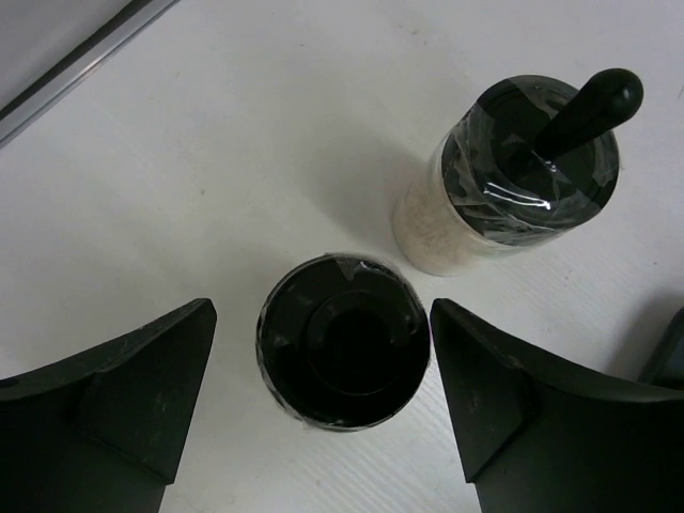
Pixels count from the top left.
Quick one: depth of the spot at <231, 165> in cm? Tell me briefly. Answer: Maybe 25.4 centimetres.
Estimate, in the real 3D scene, the distance from the spot at <679, 344> to the spot at <538, 57>. Give it in cm. Tell me briefly. Answer: Roughly 20.7 centimetres.
Depth of the spot at <385, 262> from the viewer in cm? Tell me briefly. Answer: Estimated at 25.3 centimetres.
The spot at <538, 57> or the spot at <254, 393>, which one's closer? Tell me briefly. Answer: Closer: the spot at <254, 393>
Work out how far the spot at <463, 29> is from the spot at <137, 246>. Give it in cm. Tell me briefly. Answer: The distance is about 26.0 centimetres.
Can you tell me whether the spot at <137, 246> or the spot at <463, 29> is closer to the camera? Tell me briefly. Answer: Closer: the spot at <137, 246>
What is the distance between the camera and the spot at <679, 344> in cm? Tell me briefly. Answer: That's 24.1 centimetres.
